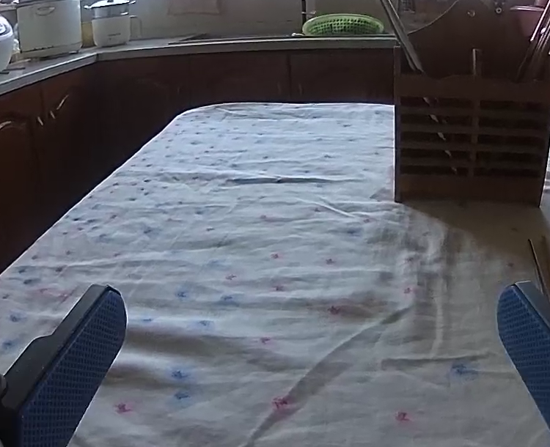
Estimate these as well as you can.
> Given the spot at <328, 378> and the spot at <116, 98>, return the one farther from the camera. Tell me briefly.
I'd go with the spot at <116, 98>.
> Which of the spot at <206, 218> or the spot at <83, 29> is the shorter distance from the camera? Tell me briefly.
I'd say the spot at <206, 218>.
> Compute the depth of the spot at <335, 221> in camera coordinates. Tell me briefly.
The spot at <335, 221> sits about 368 millimeters away.
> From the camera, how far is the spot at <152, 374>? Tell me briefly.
The depth is 226 millimeters.
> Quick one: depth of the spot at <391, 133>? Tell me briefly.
Somewhere near 578 millimeters.
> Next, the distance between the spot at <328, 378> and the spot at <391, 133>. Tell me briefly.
roughly 429 millimeters
